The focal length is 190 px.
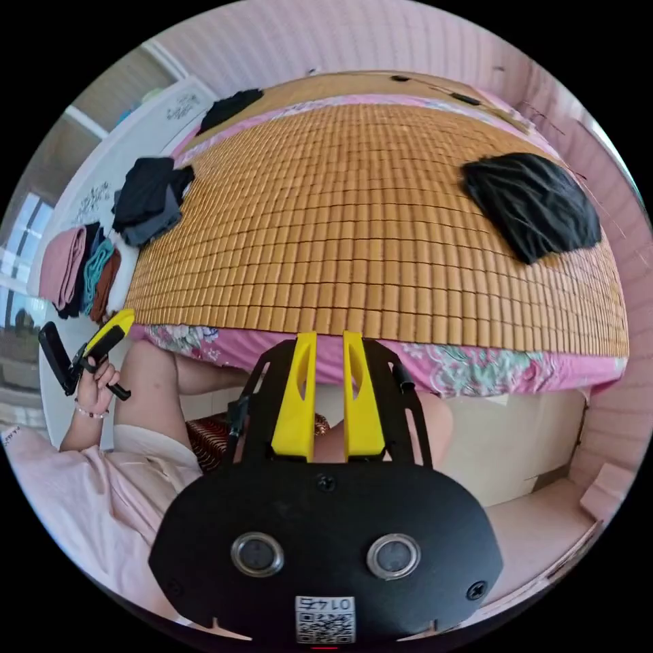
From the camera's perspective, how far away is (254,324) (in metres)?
0.296

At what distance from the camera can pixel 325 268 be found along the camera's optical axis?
284mm

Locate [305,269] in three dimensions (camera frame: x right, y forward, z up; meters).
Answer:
(-0.035, 0.293, 0.102)

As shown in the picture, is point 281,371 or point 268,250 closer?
point 281,371

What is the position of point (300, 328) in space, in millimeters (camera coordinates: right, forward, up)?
(-38, 276, 7)

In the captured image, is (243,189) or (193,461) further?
(243,189)

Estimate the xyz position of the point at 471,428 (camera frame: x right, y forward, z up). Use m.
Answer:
(0.618, 0.616, -0.409)

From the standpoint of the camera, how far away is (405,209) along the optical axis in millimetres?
266

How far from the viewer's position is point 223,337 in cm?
31.9

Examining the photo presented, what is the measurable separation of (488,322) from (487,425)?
0.734 m

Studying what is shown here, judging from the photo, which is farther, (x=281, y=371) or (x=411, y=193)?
(x=411, y=193)

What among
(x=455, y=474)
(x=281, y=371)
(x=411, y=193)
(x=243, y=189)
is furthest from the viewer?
(x=455, y=474)

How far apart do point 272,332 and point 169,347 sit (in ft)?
1.064

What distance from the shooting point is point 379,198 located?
0.921ft

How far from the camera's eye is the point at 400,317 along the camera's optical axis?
0.814 ft

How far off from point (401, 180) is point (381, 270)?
0.677 ft

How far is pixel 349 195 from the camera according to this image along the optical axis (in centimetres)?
29.7

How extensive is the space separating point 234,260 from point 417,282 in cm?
32.6

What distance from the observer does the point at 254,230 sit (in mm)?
332

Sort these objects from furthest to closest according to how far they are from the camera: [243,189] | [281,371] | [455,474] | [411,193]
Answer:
[455,474]
[243,189]
[411,193]
[281,371]

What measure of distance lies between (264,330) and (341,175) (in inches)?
13.58

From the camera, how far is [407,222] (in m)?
0.262

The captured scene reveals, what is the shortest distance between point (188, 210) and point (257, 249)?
379 millimetres
